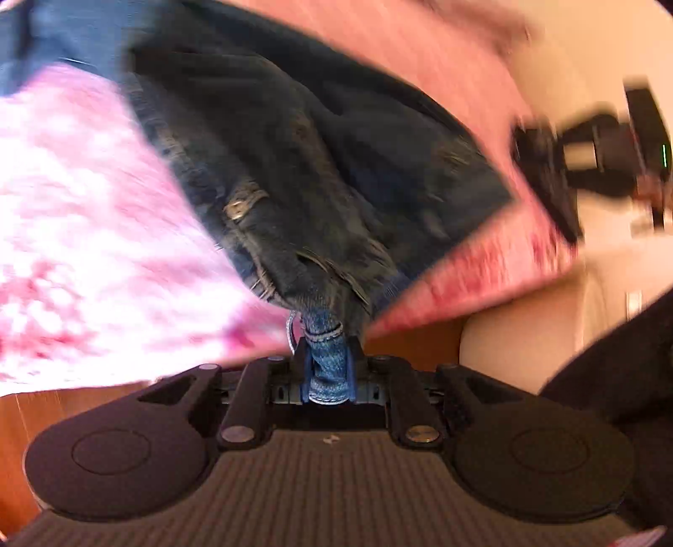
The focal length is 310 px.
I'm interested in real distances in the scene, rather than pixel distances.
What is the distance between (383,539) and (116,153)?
0.31 meters

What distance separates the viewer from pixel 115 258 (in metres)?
0.21

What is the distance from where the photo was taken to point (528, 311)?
0.98 meters

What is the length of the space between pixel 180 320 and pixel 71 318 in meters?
0.10

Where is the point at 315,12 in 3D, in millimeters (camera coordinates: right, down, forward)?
(-38, -451, 408)

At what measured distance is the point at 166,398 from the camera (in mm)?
75

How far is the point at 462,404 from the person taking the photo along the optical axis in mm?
71

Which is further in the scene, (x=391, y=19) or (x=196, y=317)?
(x=391, y=19)

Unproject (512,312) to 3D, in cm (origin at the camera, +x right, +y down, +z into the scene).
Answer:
(65.7, 14.8, 104.5)

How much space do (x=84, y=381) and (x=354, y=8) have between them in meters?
0.72

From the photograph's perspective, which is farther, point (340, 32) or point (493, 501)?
point (340, 32)

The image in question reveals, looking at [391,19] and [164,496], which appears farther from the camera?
[391,19]

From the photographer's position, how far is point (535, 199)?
0.66 m

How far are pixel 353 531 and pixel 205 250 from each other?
0.24 meters

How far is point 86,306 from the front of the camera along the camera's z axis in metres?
0.20

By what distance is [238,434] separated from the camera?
6.0 cm

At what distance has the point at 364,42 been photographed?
0.45m
